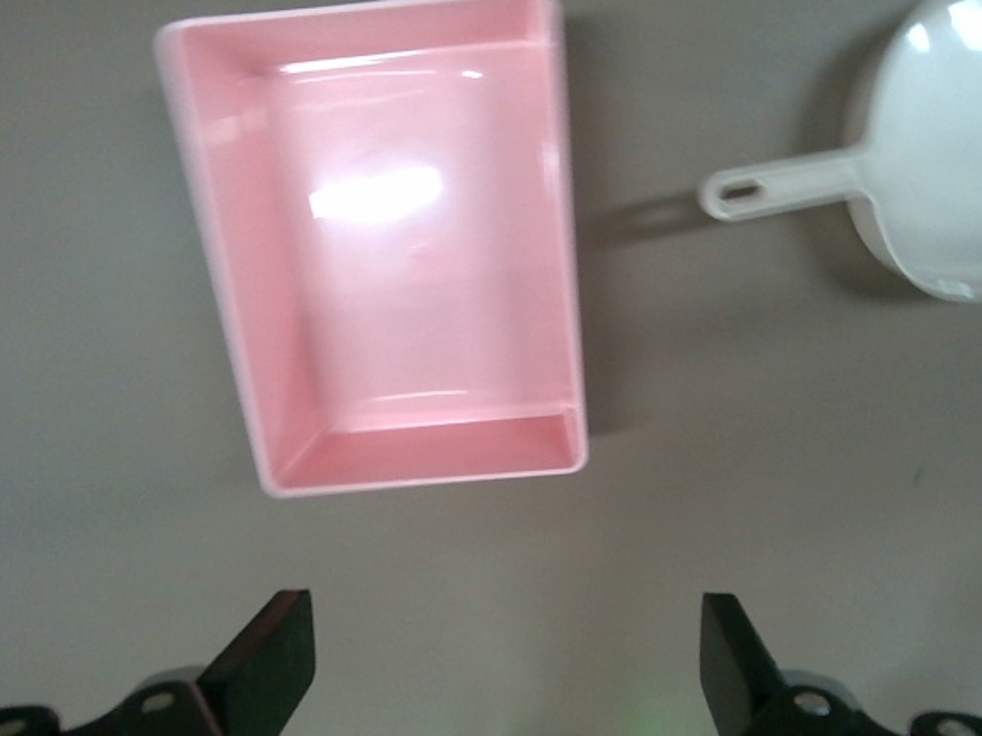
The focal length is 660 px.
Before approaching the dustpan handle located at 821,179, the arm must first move 208 mm right and 182 mm up.
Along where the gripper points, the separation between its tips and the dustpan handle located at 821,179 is 331 mm.
